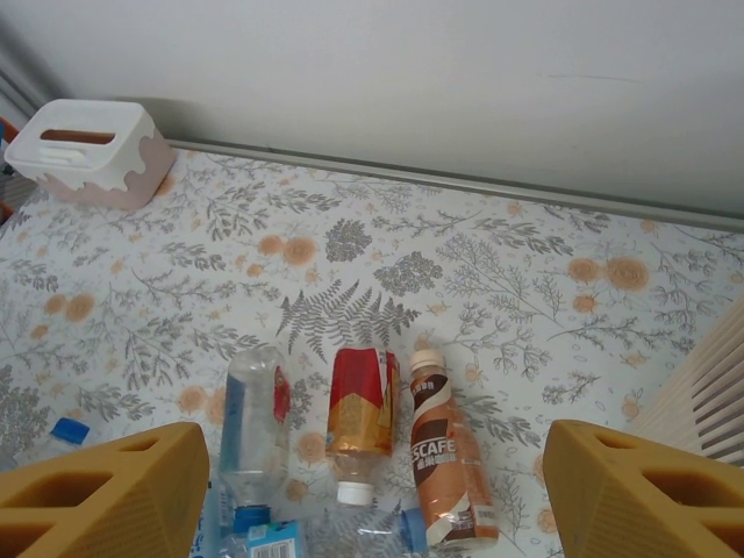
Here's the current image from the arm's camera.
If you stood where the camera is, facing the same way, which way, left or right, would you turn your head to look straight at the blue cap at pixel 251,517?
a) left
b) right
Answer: a
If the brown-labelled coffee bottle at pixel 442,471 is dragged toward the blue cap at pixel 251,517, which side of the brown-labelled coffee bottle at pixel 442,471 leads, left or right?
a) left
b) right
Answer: a
